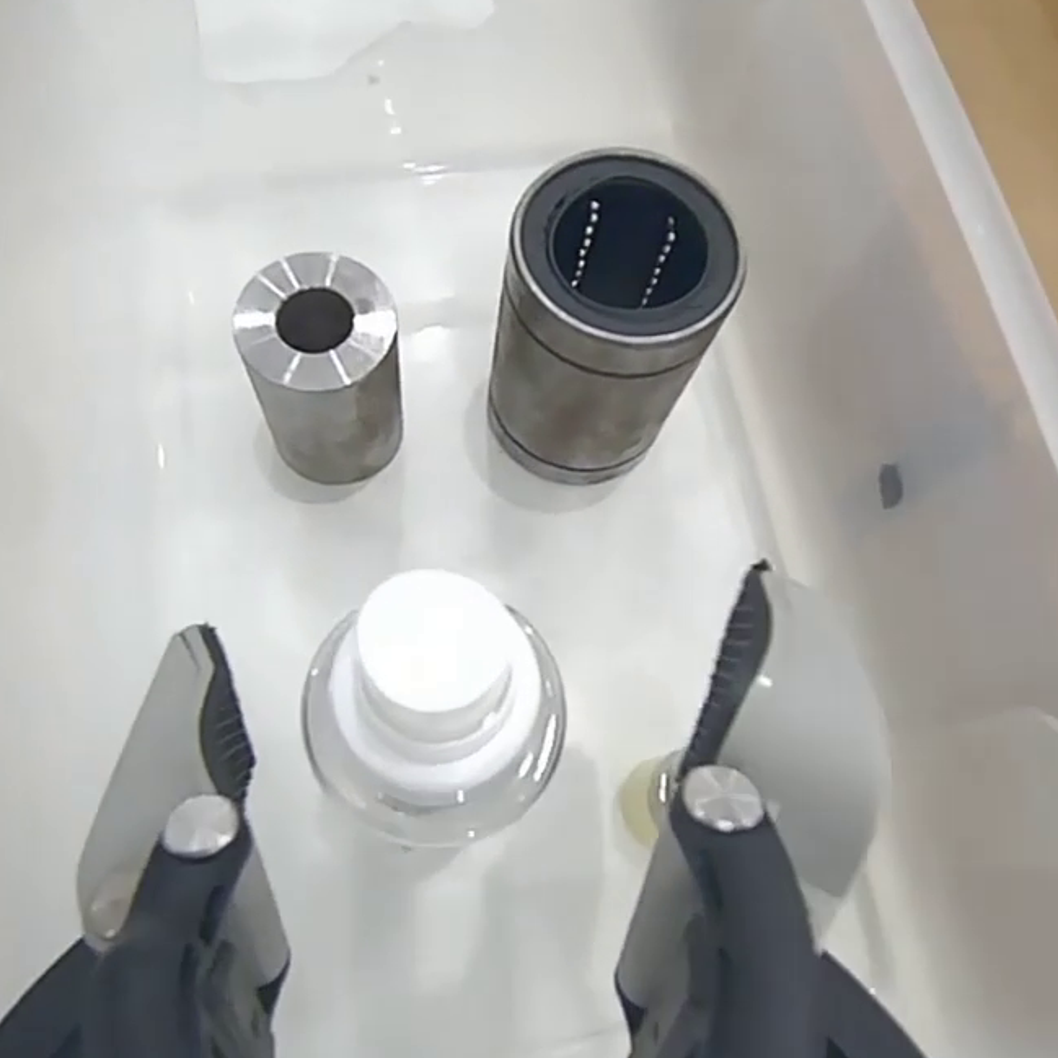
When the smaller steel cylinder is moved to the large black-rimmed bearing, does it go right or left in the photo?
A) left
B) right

B)

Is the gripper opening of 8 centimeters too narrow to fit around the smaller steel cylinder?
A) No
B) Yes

A)

